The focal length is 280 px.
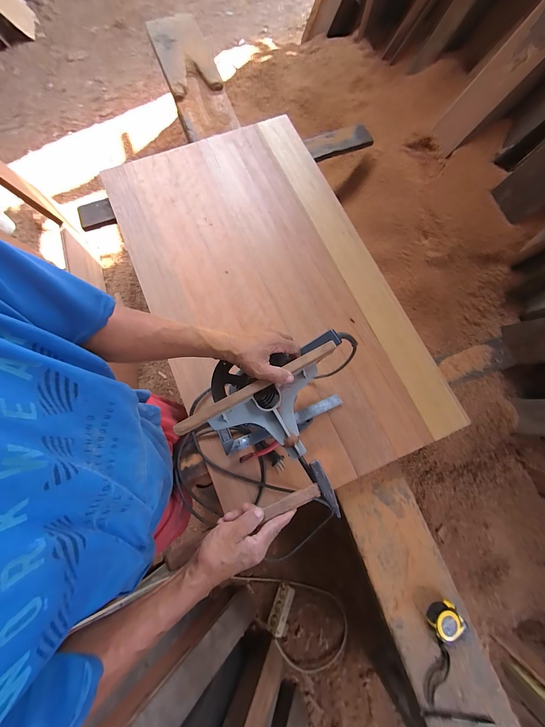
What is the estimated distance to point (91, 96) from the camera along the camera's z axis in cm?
183.2

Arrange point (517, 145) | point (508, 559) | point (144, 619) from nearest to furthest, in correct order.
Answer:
1. point (144, 619)
2. point (517, 145)
3. point (508, 559)

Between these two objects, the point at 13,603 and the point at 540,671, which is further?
the point at 540,671

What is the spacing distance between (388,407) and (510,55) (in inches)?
37.40

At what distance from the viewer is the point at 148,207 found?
2.740 ft

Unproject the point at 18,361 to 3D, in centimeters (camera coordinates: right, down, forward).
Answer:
(-20.3, -0.2, 22.8)

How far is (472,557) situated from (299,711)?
854 millimetres

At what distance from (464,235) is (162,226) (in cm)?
90.0

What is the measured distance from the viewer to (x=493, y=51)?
77.6 cm

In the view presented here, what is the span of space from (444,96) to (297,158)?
501 mm

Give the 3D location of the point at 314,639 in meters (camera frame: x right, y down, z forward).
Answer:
(0.164, 1.073, 1.108)

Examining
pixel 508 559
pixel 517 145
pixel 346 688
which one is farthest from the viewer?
pixel 346 688

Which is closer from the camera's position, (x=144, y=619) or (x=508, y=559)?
(x=144, y=619)

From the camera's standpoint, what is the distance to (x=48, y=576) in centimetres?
22.5

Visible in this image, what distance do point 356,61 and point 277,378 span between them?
1.434 m

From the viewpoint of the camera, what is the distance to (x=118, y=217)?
0.838m

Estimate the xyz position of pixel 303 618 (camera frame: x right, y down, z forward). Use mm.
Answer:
(124, 1013, 1132)

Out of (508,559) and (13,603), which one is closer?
(13,603)

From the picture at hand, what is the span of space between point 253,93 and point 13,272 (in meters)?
1.392

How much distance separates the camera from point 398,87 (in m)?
1.038

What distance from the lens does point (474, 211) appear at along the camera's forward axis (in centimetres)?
84.0

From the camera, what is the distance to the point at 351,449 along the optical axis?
2.229ft

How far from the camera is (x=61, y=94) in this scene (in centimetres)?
186.4
